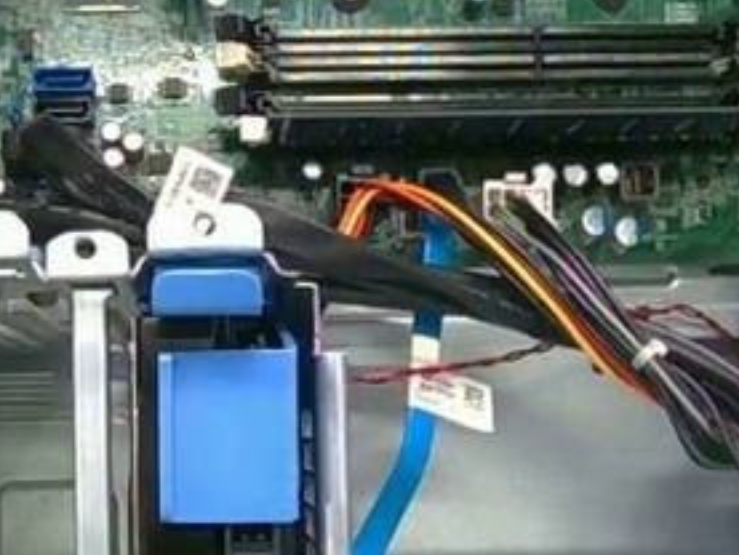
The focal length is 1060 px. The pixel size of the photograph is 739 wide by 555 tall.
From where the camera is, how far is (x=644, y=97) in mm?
311

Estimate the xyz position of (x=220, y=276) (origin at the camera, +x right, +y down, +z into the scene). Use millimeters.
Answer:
(-22, 0, 157)

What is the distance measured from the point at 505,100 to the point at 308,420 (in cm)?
16.0

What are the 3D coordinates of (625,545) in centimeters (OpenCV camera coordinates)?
(7.8, 8.2, 32.8)

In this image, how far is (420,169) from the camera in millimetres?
306

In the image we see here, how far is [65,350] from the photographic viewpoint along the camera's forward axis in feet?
0.97

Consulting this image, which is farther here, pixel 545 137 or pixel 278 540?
pixel 545 137

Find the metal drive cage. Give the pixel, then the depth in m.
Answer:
(17,516), 0.296 m

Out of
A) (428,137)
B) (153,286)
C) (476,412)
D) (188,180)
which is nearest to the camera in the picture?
(153,286)

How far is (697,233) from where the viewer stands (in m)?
0.33

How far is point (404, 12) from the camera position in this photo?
32.2cm

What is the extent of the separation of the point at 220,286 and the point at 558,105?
167 millimetres

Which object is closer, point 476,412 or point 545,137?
point 476,412

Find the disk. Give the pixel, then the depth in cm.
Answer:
(225, 545), 16.0 cm

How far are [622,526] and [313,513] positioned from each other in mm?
185

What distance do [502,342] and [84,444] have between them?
188 mm

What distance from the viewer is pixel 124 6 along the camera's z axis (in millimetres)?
309

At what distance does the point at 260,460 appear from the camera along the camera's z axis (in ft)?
0.52

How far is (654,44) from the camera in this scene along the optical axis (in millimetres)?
323
